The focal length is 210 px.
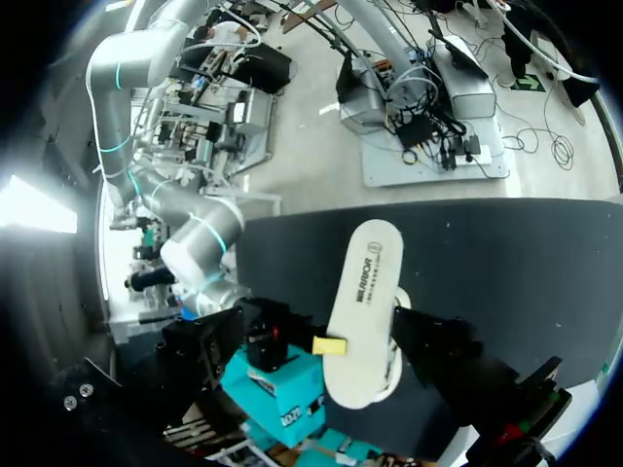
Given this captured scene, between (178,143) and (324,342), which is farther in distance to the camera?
(178,143)

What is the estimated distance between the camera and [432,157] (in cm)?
83.2

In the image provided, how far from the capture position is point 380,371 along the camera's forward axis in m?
0.195

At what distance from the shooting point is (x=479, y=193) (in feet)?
2.431

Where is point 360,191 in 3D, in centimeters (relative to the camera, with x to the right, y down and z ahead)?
(25.4, -28.7, 118.0)

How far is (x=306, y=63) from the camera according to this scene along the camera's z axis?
145.2 centimetres

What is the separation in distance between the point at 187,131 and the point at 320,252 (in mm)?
3745

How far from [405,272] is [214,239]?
1.119 ft

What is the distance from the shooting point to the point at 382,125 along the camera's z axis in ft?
3.009

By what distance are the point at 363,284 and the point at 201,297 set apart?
0.285m

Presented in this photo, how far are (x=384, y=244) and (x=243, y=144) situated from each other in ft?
7.042

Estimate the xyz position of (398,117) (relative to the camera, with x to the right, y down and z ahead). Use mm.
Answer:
(410, -621, 853)

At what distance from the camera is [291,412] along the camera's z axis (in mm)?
372

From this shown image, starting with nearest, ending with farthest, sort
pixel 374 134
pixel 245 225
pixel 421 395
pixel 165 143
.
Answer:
pixel 421 395, pixel 245 225, pixel 374 134, pixel 165 143

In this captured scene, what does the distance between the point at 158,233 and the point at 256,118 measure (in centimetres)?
255.9

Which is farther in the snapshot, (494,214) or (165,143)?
(165,143)

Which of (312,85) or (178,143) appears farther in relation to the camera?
(178,143)

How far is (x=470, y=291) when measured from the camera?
10.28 inches

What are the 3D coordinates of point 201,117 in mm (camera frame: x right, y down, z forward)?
(-1113, -1168, 1474)

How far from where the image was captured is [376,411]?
1.196 feet

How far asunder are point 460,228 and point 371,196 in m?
0.896

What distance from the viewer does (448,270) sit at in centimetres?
28.8

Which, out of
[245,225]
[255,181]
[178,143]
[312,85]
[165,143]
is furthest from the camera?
[178,143]
